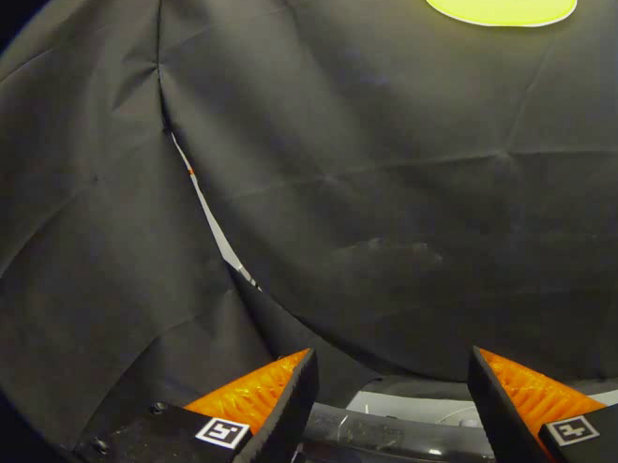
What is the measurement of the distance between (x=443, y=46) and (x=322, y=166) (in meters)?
0.326

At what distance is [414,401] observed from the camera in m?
0.842

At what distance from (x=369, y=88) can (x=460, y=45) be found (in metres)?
0.181

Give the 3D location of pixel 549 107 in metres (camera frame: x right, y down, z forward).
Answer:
(0.379, -0.252, 0.356)

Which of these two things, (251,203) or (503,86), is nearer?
(503,86)

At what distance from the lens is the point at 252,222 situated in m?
0.625

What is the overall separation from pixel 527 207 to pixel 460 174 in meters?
0.150

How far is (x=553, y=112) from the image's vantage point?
0.357 m

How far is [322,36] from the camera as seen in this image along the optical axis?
43.1 cm

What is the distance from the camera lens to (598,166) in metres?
0.353

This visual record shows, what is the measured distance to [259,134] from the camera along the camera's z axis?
1.757 ft

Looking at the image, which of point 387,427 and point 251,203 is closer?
point 387,427

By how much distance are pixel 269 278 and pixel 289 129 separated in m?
0.402

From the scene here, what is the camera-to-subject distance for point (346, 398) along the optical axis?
0.899m

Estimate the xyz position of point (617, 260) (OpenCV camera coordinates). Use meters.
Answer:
(0.642, 0.069, 0.403)

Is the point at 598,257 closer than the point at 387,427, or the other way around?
the point at 387,427

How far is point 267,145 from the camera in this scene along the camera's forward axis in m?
0.545
